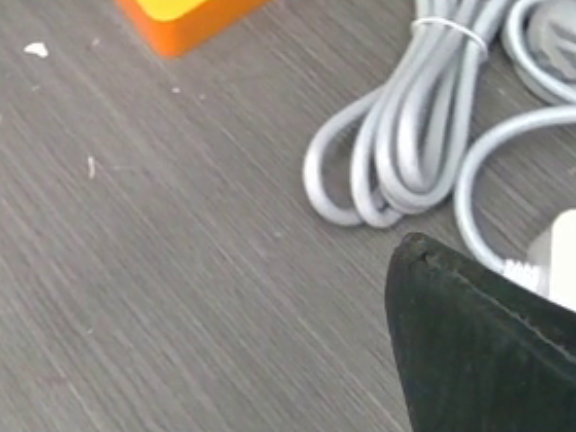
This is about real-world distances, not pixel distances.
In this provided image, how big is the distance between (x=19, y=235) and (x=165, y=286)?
6.5 cm

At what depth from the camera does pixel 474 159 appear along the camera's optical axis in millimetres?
359

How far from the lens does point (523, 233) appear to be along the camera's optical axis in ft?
1.219

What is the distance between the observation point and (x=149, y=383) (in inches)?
13.55

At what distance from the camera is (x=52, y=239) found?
0.361 metres

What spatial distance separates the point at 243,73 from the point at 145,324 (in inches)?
4.65

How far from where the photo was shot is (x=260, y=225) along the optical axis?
1.206 ft

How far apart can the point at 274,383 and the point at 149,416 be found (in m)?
0.049

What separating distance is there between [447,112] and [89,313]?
16.2cm

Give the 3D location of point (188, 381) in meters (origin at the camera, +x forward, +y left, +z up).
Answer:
(0.346, 0.039, -0.063)

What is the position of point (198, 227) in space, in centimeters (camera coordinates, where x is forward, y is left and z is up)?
(36.6, 3.8, -0.4)

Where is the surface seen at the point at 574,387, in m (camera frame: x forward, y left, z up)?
(0.093, -0.027, -0.016)

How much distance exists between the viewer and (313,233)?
36.8cm

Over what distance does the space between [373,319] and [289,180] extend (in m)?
0.066

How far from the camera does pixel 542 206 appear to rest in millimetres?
376

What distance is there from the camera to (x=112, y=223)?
36.5cm

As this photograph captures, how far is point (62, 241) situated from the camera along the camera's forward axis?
36.1cm
